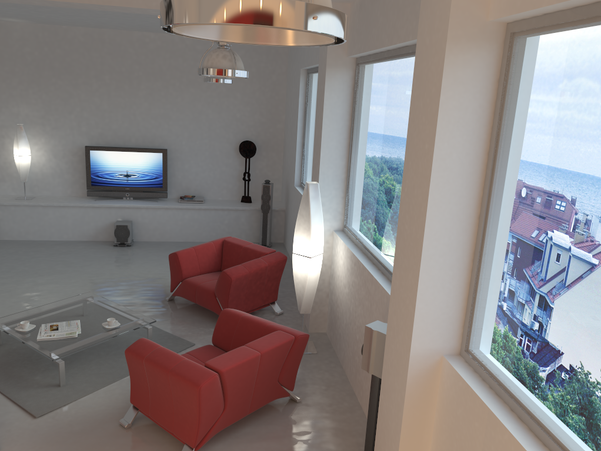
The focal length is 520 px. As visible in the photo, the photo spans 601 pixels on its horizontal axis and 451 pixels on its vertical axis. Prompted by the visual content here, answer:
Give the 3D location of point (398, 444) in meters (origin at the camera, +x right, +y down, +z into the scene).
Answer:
(0.58, 1.30, 3.11)

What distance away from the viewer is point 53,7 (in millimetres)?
6530

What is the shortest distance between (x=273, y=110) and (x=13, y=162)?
459 centimetres

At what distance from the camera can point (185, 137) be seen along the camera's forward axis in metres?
9.34

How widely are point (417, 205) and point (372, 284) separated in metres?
1.53

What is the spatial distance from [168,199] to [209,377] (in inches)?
250

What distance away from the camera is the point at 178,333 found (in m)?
5.72

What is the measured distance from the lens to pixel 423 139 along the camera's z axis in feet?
9.23

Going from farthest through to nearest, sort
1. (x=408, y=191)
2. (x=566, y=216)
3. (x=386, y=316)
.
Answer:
(x=386, y=316) → (x=408, y=191) → (x=566, y=216)

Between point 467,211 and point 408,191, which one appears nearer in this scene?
point 467,211

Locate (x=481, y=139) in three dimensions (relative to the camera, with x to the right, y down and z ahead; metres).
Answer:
(0.94, -0.45, 2.70)

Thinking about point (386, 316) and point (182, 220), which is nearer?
point (386, 316)

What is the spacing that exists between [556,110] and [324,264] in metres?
3.73

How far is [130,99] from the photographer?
9022 millimetres

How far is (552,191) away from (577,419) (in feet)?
3.07

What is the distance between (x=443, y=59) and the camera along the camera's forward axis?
8.46 feet

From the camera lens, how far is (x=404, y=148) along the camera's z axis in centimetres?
398

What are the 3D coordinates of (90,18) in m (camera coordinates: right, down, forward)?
(-2.99, -2.95, 7.43)

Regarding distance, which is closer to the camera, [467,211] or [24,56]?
[467,211]

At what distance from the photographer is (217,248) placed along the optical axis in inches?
264

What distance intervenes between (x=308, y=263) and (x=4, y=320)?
9.97 ft

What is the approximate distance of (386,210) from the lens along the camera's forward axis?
4.37 metres

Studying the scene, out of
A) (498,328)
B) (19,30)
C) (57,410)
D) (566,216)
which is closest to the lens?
(566,216)
